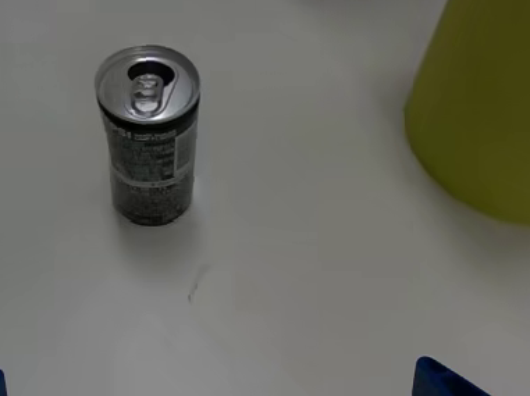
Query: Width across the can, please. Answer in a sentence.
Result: Edge to edge, the can spans 47 millimeters.
